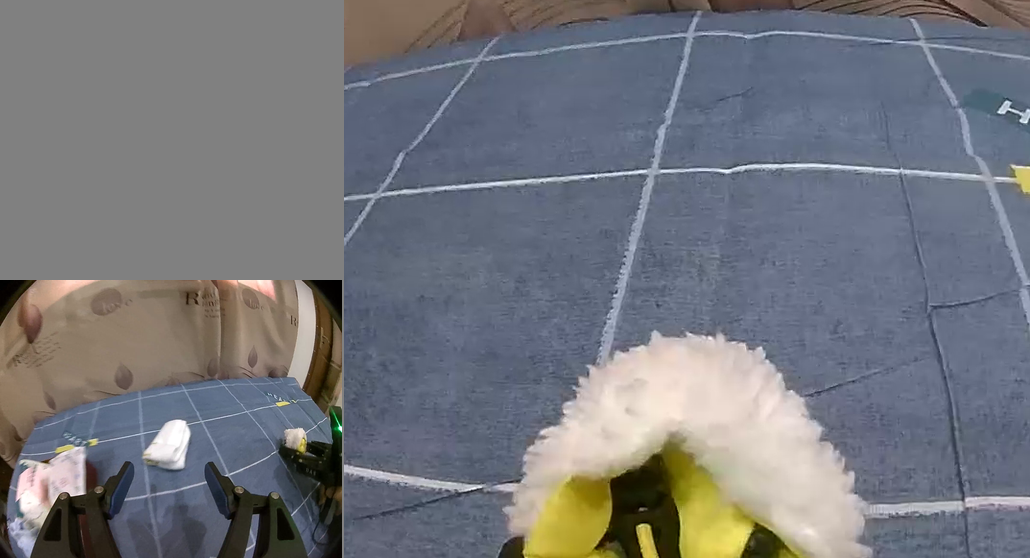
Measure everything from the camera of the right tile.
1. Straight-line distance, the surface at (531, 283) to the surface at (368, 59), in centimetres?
31.3 cm.
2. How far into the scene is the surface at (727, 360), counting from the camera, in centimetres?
7.4 cm.
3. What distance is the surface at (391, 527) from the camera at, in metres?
0.123 m.
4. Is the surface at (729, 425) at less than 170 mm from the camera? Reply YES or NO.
YES.
